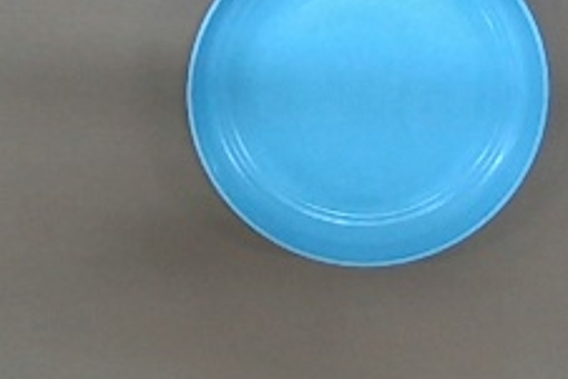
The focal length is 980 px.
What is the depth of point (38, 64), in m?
0.550
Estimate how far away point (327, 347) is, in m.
0.598
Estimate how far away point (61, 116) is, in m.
0.558
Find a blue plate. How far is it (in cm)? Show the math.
Position in the image: (365, 61)
Edge pixels: (189, 91), (546, 91)
Size in pixels = 546 − 189 = 357 px
Real size ≈ 19.5 cm
Distance from the camera = focal length × real size / size in pixels = 980 × 19.5 / 357 = 53.5 cm
